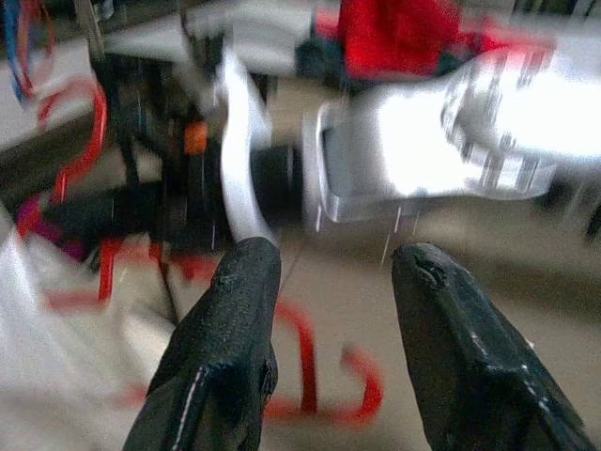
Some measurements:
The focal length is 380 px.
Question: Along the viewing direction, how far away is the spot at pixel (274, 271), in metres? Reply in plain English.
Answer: The camera is separated from the spot at pixel (274, 271) by 0.088 metres.

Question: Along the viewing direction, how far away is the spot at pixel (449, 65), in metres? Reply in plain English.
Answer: The camera is separated from the spot at pixel (449, 65) by 0.630 metres.

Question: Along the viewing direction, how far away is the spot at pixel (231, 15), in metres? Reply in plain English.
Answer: The camera is separated from the spot at pixel (231, 15) by 0.880 metres.

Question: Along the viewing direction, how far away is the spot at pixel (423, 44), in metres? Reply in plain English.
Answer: The camera is separated from the spot at pixel (423, 44) by 0.641 metres.

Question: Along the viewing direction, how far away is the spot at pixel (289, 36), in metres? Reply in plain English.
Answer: The camera is separated from the spot at pixel (289, 36) by 0.780 metres.

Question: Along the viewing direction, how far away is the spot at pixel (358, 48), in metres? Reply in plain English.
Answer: The camera is separated from the spot at pixel (358, 48) by 0.645 metres.

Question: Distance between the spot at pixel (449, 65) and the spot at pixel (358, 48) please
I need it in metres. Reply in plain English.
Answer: As the crow flies, the spot at pixel (449, 65) to the spot at pixel (358, 48) is 0.154 metres.

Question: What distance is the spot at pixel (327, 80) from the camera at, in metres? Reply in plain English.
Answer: Measured from the camera, the spot at pixel (327, 80) is 0.679 metres away.

